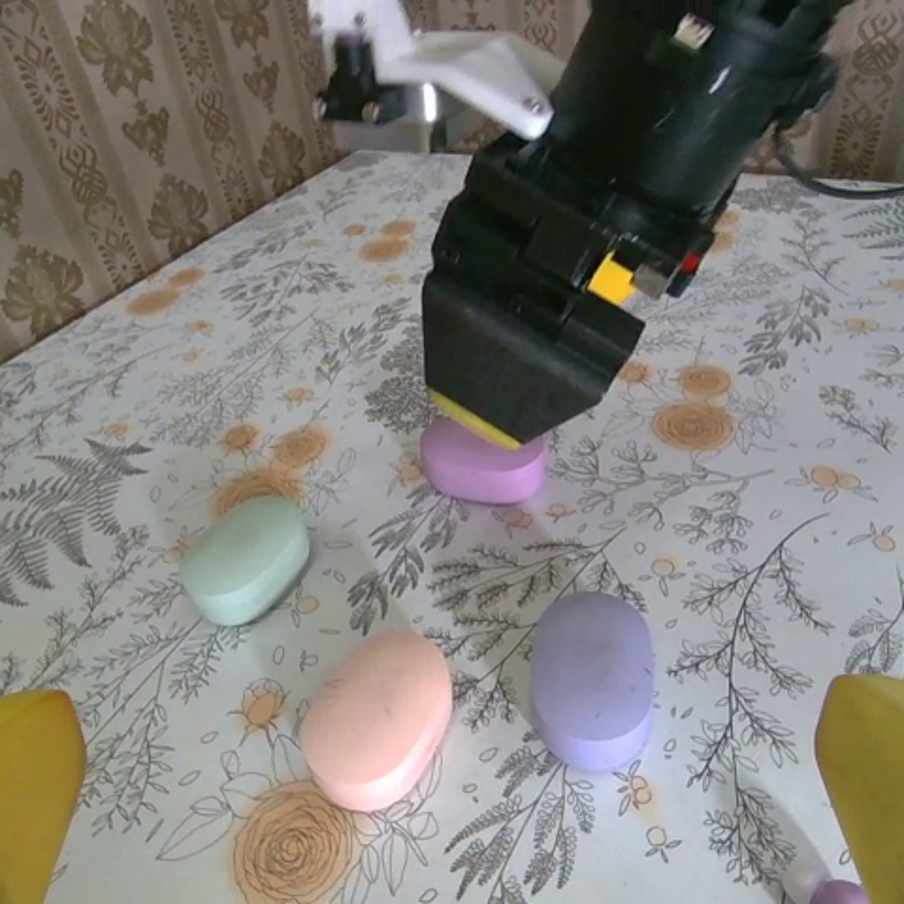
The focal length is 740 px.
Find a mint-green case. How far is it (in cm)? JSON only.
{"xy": [243, 558], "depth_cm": 30.0}
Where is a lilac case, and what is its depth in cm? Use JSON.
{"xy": [596, 680], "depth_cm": 23.6}
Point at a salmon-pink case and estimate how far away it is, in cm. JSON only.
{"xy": [375, 716], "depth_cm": 23.6}
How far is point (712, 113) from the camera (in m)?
0.17
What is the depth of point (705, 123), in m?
0.18
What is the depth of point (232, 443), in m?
0.41
